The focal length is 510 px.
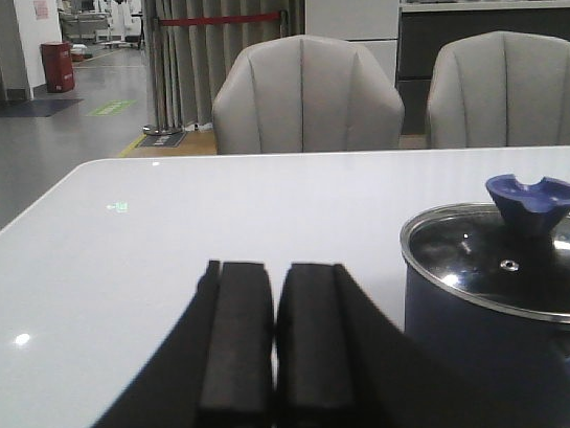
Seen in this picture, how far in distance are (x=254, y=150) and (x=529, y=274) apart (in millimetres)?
1032

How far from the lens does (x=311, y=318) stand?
0.314 ft

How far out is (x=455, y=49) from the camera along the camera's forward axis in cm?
129.6

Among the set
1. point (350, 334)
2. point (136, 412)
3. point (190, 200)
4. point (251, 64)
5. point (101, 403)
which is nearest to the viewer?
point (136, 412)

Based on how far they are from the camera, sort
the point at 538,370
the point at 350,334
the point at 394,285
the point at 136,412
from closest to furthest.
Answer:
the point at 136,412
the point at 350,334
the point at 538,370
the point at 394,285

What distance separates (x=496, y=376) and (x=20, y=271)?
45.8 centimetres

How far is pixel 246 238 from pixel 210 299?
0.510 metres

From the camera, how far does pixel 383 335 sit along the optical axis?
3.43 inches

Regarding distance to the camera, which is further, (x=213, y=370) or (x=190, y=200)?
(x=190, y=200)

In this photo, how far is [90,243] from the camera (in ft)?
1.970

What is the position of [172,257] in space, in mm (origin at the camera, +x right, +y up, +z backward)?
(-123, -48, -565)

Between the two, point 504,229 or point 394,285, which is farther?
point 394,285

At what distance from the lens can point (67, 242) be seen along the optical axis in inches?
23.75

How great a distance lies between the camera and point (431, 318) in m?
0.359

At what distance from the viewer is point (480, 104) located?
4.277 ft

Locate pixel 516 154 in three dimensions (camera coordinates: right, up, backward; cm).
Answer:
(39.3, 10.2, -87.5)

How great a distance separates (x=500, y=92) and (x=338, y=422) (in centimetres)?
139.3

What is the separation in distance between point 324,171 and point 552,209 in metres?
0.502

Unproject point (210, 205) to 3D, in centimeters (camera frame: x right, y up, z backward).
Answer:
(-10.1, 1.2, -69.8)

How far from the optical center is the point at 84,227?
0.640 meters

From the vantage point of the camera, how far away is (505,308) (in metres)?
0.310

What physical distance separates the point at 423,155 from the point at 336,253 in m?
0.391

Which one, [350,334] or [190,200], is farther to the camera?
[190,200]
